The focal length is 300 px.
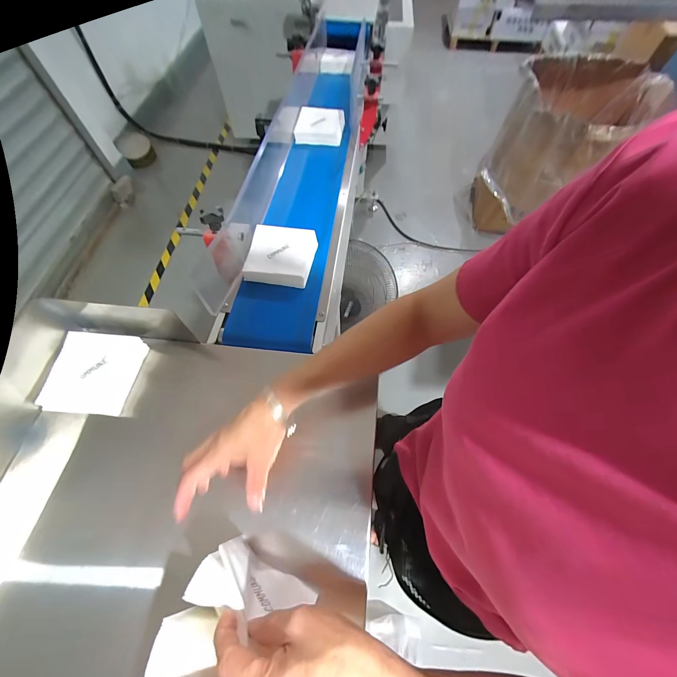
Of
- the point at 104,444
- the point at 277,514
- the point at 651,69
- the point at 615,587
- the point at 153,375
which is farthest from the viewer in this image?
the point at 651,69

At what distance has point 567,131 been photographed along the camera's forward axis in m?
1.253

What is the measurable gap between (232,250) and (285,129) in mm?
510

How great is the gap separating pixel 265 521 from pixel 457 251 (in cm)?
167.7

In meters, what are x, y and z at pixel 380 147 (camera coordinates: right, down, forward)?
(0.307, -1.395, 2.190)

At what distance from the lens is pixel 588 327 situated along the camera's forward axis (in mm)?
167

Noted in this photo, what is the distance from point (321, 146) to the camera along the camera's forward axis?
817 millimetres

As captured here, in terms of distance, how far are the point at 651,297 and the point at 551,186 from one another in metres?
1.717

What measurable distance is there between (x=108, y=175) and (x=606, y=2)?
254.9 cm

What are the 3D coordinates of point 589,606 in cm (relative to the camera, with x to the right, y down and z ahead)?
(12.3, 13.1, 14.7)

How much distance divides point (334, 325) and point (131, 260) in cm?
191.3

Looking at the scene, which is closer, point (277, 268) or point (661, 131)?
point (661, 131)

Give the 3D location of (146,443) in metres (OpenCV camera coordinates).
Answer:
(-0.393, 0.216, 0.614)

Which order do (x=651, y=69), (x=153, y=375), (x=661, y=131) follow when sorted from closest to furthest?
(x=661, y=131)
(x=153, y=375)
(x=651, y=69)

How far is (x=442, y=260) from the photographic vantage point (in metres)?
1.723

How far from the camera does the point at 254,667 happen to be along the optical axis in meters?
0.200

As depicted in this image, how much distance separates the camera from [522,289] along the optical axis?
0.207 meters

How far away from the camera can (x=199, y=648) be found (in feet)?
0.796

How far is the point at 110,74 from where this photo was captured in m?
1.927

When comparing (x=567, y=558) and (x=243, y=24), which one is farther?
(x=243, y=24)

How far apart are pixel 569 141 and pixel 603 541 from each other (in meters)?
1.707

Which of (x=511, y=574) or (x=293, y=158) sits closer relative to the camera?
(x=511, y=574)

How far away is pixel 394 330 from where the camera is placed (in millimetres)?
372
